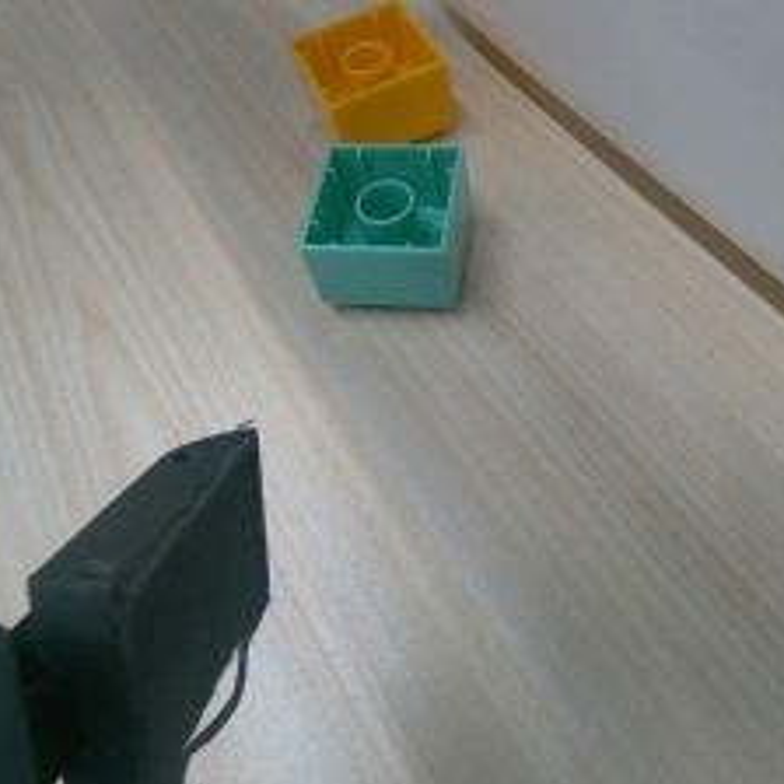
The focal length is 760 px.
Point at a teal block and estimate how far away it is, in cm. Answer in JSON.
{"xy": [386, 236], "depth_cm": 16.4}
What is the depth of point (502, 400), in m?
0.162
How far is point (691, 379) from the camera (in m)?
0.160
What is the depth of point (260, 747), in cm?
13.2
